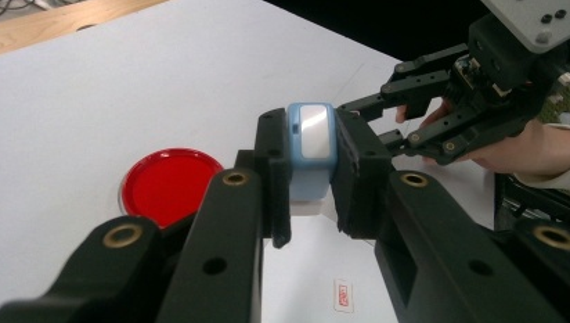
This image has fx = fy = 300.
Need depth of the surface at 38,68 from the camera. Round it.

29 cm

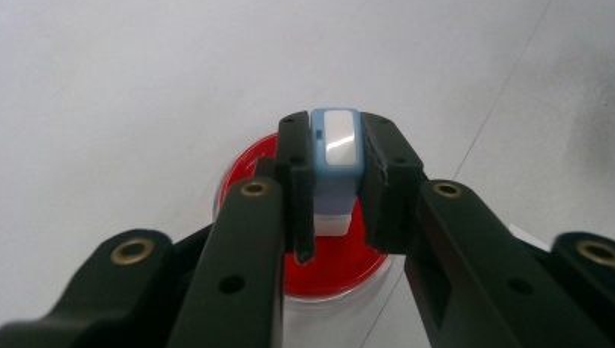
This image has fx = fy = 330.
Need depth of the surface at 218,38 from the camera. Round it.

20 cm

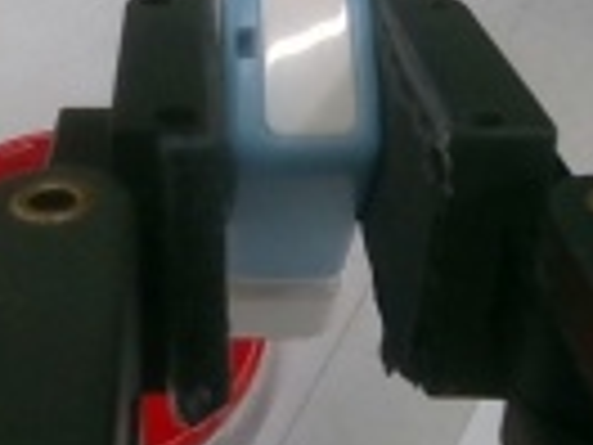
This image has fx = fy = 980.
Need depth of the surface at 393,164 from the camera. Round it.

10 cm

